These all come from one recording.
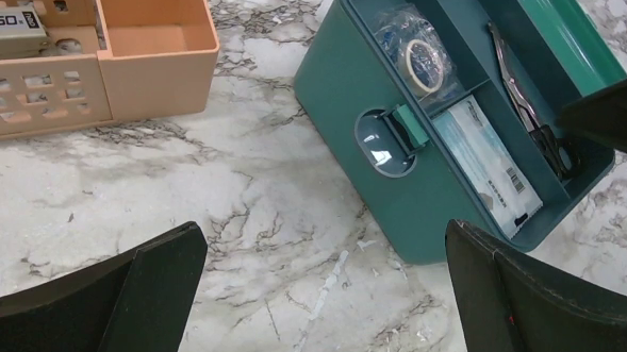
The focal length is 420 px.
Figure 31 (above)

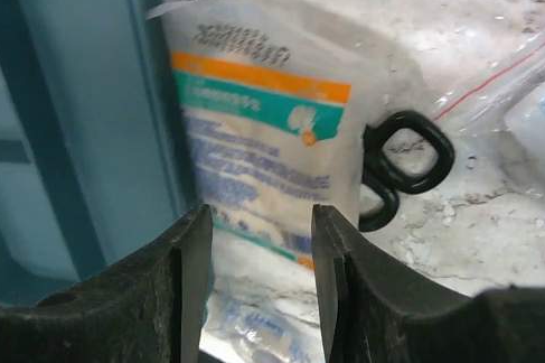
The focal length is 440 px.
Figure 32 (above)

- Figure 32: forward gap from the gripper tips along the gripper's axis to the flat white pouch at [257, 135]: 3.3 centimeters
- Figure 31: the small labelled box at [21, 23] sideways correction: 19.8 centimeters to the left
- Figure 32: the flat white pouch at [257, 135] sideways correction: 0.2 centimeters to the left
